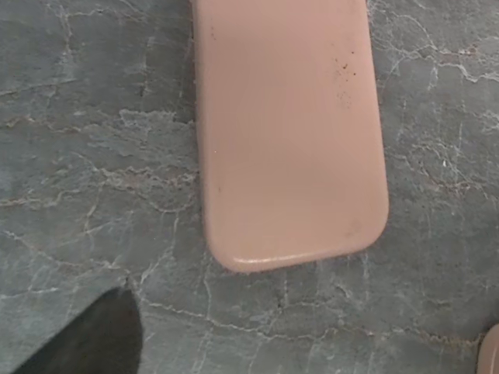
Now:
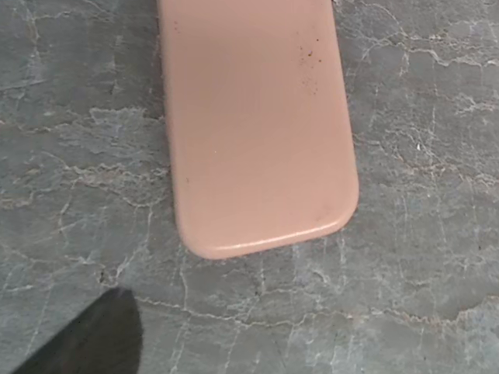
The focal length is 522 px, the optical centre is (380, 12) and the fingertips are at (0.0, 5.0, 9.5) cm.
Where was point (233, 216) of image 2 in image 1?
[263, 228]
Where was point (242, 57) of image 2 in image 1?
[275, 65]
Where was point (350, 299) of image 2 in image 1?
[371, 315]
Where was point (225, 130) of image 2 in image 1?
[255, 139]
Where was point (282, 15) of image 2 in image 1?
[317, 25]
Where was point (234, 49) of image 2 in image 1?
[268, 56]
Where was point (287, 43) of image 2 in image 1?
[322, 54]
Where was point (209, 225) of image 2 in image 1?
[238, 236]
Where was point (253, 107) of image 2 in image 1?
[286, 117]
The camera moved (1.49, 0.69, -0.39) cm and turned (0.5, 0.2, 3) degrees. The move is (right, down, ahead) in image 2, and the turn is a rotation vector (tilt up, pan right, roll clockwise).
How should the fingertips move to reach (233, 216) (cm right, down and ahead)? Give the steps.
Same point in image 1: (263, 228)
Lens distortion: small
Without the rotation = (263, 228) rotated by (-0.5, -0.2, -3) degrees = (272, 239)
Shift in x = 272 - 233 = 39 px
Pixels from centre = 272 - 380 = -108 px
Depth = (focal length · move right - pixels from centre · move ahead) / shift = (522 · 1.49 - (-108) · (-0.39)) / 39 = (777.78 - 42.12) / 39 = 735.66 / 39 = 18.9 cm
Right of the camera ≈ -5.3 cm
Down from the camera ≈ 6.9 cm
Offset = (right, down, depth) - fingertips = (-5.3, 6.9, 18.9) - (0.0, 5.0, 9.5) = (-5.3, 1.9, 9.4) cm
If I closed now, would that point be between the fingertips? no
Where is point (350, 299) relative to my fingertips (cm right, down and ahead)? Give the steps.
Same point in image 1: (371, 315)
Lens distortion: small
Without the rotation = (371, 315) rotated by (-0.5, -0.2, -3) degrees = (385, 321)
Shift in x = 385 - 350 = 35 px
Pixels from centre = 385 - 380 = 5 px
Depth = (focal length · move right - pixels from centre · move ahead) / shift = (522 · 1.49 - 5 · (-0.39)) / 35 = (777.78 - (-1.95)) / 35 = 779.73 / 35 = 22.3 cm
Right of the camera ≈ -1.3 cm
Down from the camera ≈ 11.5 cm
Offset = (right, down, depth) - fingertips = (-1.3, 11.5, 22.3) - (0.0, 5.0, 9.5) = (-1.3, 6.5, 12.8) cm
If I closed now, would that point be between the fingertips? no
